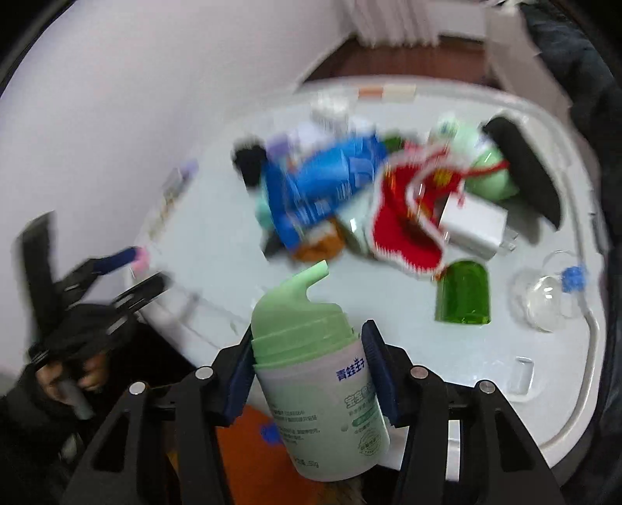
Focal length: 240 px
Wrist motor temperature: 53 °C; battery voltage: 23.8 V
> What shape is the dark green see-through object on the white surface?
Roughly cylindrical
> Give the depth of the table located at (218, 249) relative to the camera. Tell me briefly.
Its depth is about 10.5 inches.
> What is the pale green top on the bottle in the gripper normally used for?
Dispensing the bottle's contents
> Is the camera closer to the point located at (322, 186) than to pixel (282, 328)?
no
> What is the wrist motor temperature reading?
53 °C
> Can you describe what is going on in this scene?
A black gripper is holding a white bottle with a pale green pump top above a white surface. A pile of mixed items, including a blue packet and a red item with white trim, sits on the surface. Another black gripper is visible on the left, near a person's hand.
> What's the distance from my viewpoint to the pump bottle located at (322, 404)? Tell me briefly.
Its depth is about 3.2 inches.
